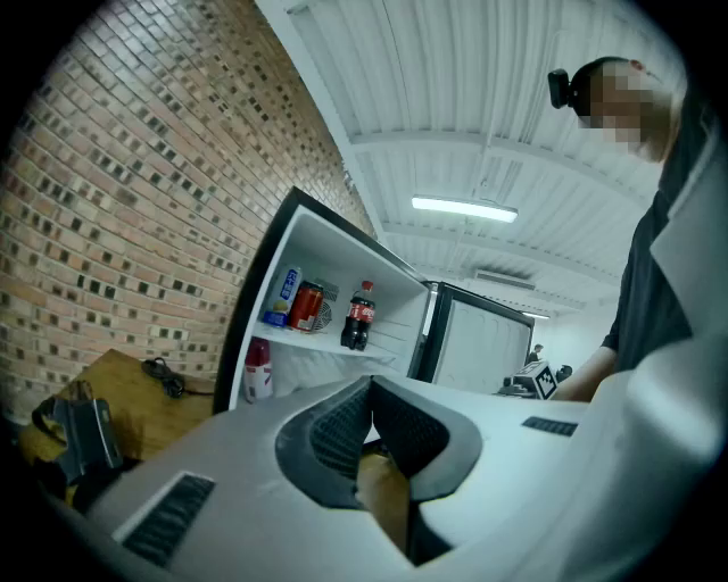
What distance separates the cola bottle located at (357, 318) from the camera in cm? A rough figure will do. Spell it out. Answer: forty centimetres
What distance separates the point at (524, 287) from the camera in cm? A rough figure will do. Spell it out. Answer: two hundred ninety centimetres
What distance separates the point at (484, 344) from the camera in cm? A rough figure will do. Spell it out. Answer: forty-five centimetres
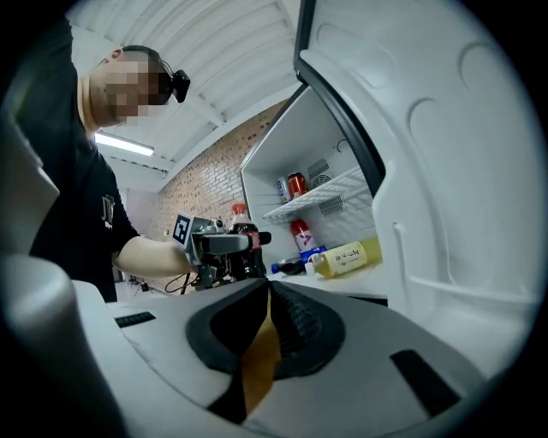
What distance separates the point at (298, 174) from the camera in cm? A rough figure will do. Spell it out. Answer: forty-seven centimetres
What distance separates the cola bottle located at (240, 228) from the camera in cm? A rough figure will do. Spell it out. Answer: twenty-four centimetres
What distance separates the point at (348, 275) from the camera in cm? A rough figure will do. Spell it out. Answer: twenty-five centimetres
